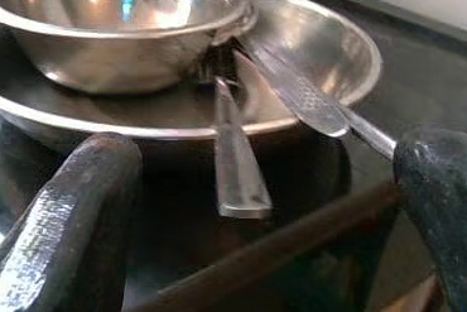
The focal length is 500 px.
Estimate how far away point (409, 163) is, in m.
0.09
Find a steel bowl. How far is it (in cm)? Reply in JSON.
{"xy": [110, 15], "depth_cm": 25.6}
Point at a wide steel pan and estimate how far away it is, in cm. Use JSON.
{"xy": [319, 47], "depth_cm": 24.5}
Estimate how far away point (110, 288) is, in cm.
7.4
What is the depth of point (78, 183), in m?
0.08
